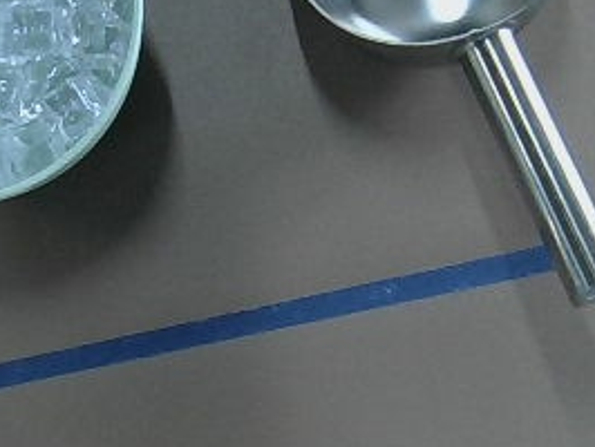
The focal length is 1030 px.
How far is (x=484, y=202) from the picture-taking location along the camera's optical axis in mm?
401

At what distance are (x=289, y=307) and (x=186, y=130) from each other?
0.263ft

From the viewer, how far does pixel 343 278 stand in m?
0.399

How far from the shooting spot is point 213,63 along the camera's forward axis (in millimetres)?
412

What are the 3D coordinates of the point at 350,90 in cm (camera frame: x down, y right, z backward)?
(-5.0, 1.9, -40.8)

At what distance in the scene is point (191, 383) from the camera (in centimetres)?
39.6

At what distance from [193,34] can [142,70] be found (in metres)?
0.024

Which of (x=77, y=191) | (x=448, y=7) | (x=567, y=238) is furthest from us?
(x=77, y=191)

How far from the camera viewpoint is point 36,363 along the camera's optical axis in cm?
39.9

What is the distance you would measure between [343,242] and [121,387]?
0.335 ft

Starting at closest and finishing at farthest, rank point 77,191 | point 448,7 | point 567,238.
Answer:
point 567,238 → point 448,7 → point 77,191

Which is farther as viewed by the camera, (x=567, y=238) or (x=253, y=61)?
(x=253, y=61)

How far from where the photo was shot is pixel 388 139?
1.329 ft

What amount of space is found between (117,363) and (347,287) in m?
0.094

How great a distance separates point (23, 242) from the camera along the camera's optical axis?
0.406m

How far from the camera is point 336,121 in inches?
16.01

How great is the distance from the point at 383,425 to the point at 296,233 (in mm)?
80

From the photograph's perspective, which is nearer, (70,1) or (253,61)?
(70,1)

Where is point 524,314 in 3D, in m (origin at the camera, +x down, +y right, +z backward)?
(0.034, 0.082, -0.395)

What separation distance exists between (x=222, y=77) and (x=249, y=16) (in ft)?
0.084

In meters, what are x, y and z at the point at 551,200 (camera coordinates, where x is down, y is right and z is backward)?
(-0.007, 0.080, -0.347)

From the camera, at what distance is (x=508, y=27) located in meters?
0.364
